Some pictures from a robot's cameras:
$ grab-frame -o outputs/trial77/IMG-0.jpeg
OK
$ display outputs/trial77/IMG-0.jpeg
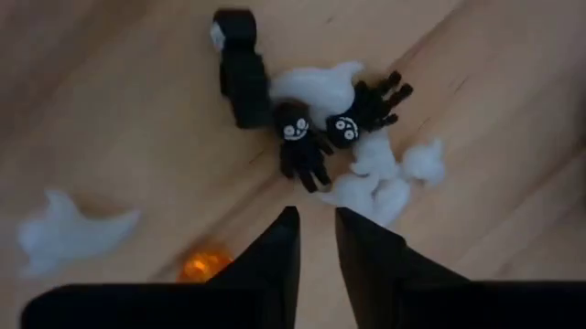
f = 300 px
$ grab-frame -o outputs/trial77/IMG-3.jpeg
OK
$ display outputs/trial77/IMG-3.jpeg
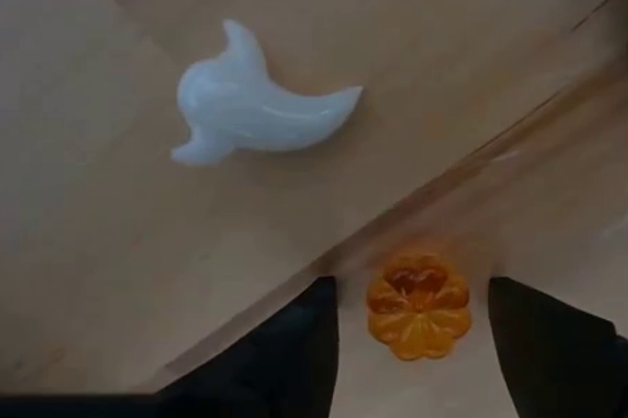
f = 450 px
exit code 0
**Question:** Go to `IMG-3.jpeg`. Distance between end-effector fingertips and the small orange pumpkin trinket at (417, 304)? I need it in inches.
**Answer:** Around 0.4 inches to the small orange pumpkin trinket at (417, 304).

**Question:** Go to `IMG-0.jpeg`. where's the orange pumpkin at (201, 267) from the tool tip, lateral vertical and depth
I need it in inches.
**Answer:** Shift 1.9 inches left, 0.9 inches down and 0.0 inches forward.

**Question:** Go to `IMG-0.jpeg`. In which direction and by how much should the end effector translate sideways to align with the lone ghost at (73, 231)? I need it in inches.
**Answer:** For the lone ghost at (73, 231): 3.3 inches left.

